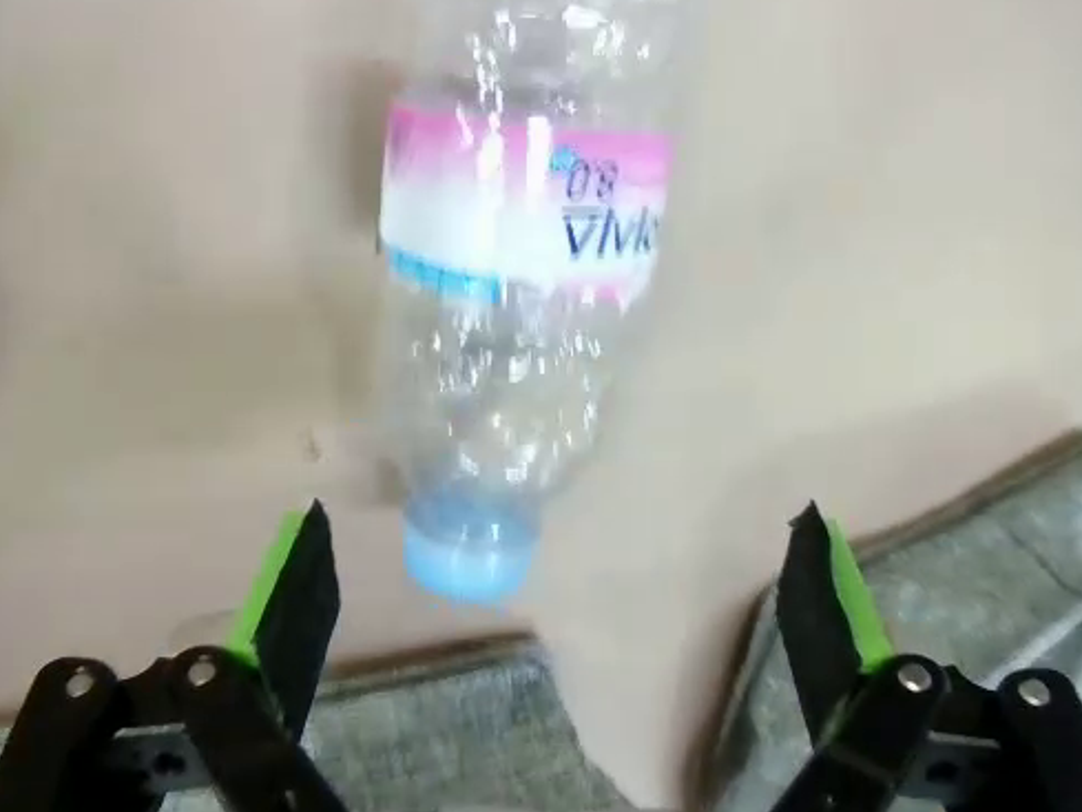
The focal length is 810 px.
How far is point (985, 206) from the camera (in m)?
0.262
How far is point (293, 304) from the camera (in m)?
0.183
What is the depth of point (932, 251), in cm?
25.8
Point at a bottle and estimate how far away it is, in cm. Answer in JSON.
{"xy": [521, 213], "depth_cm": 14.1}
